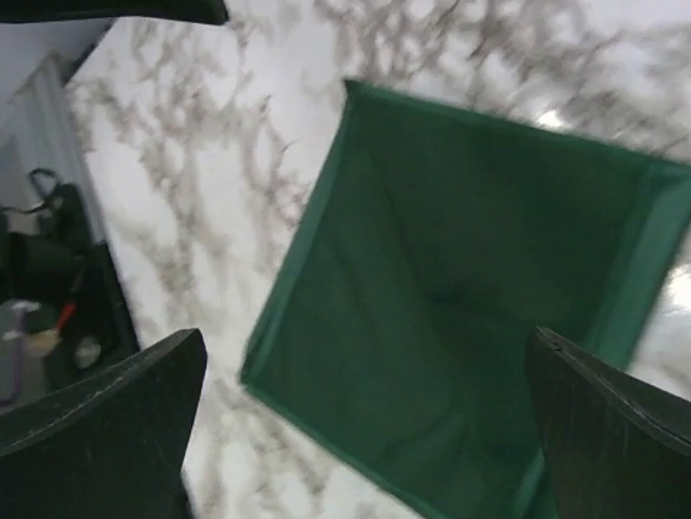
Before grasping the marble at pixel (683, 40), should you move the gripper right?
yes

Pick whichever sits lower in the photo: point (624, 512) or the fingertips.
Point (624, 512).

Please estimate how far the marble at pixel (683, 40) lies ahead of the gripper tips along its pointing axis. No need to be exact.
Approx. 21cm.

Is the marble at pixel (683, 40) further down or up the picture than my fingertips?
Up.

